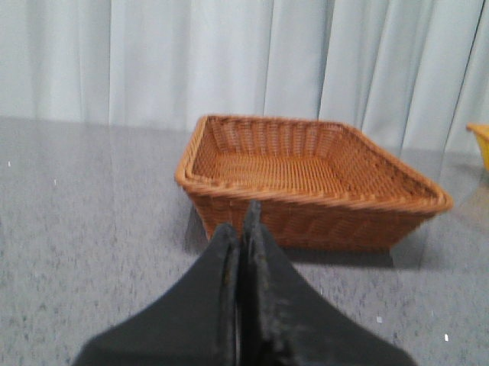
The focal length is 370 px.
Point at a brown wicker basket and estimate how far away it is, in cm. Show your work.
Position in the image: (321, 210)
Endpoints: (175, 174), (448, 194)
Size in the image = √((448 − 175)² + (194 − 174)²) = 274 px
Physical size ≈ 23.9 cm
Distance = focal length × physical size ÷ size in the image = 370 × 23.9 ÷ 274 = 32.3 cm
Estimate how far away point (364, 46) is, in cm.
74.7
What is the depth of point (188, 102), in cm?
77.4
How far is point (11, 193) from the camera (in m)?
0.421
